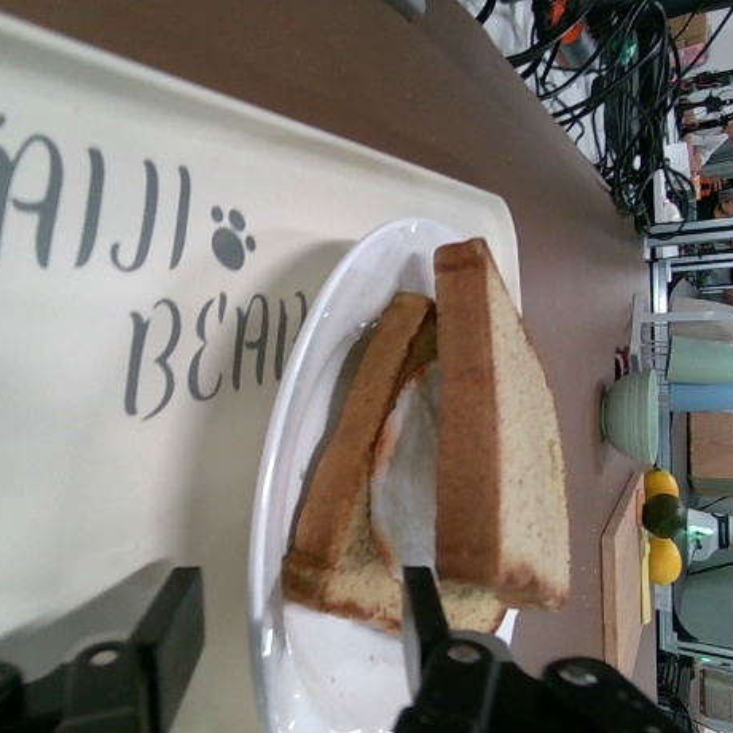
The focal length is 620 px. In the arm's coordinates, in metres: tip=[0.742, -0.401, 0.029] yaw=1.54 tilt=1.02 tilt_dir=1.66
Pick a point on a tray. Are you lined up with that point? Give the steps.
Tray: at (15, 453)
Going straight down, the gripper lands at: (272, 591)
Offset right in the picture ≈ -0.058 m
Offset up in the picture ≈ 0.043 m
Picture right, in the arm's axes = (cos(yaw), sin(yaw)) = (cos(1.54), sin(1.54)) = (0.031, 1.000)
Picture up, in the arm's axes = (-sin(yaw), cos(yaw)) = (-1.000, 0.031)
Move = offset right * picture right + offset up * picture up = -0.058 * (0.031, 1.000) + 0.043 * (-1.000, 0.031) = (-0.045, -0.057) m
Target = tip + move = (0.742, -0.401) + (-0.045, -0.057) = (0.697, -0.458) m
Length of the move = sqrt((-0.045)^2 + (-0.057)^2) = 0.073 m
Lined up (within 0.02 m)? 0.073 >= 0.02, so no
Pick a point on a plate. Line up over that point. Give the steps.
Plate: at (274, 525)
Going straight down, the gripper lands at: (272, 591)
Offset right in the picture ≈ 0.006 m
Offset up in the picture ≈ 0.016 m
Picture right, in the arm's axes = (cos(yaw), sin(yaw)) = (cos(1.54), sin(1.54)) = (0.031, 1.000)
Picture up, in the arm's axes = (-sin(yaw), cos(yaw)) = (-1.000, 0.031)
Move = offset right * picture right + offset up * picture up = 0.006 * (0.031, 1.000) + 0.016 * (-1.000, 0.031) = (-0.016, 0.006) m
Target = tip + move = (0.742, -0.401) + (-0.016, 0.006) = (0.726, -0.395) m
Length of the move = sqrt((-0.016)^2 + 0.006^2) = 0.017 m
Lined up already (within 0.02 m)? 0.017 < 0.02, so yes
